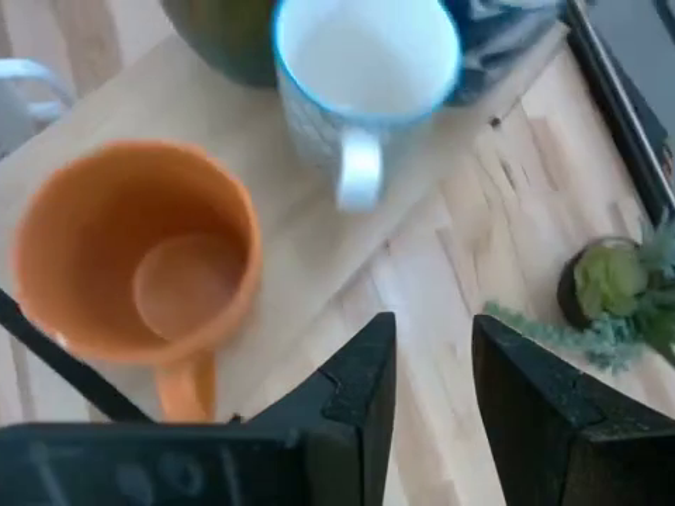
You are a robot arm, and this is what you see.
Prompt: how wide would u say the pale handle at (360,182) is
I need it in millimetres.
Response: around 19 mm

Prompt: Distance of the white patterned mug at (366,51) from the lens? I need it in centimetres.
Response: around 20 cm

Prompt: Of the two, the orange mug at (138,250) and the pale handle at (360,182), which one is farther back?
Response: the orange mug

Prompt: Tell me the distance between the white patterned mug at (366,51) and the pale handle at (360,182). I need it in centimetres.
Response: around 6 cm

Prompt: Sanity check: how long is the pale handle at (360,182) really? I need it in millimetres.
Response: around 39 mm

